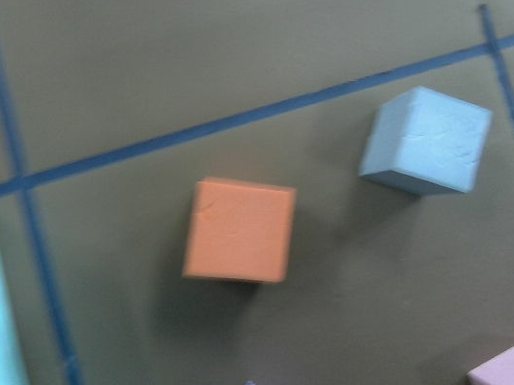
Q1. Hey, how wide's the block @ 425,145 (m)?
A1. The block @ 425,145 is approximately 0.083 meters in width.

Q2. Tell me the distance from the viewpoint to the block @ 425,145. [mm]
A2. The camera is separated from the block @ 425,145 by 314 millimeters.

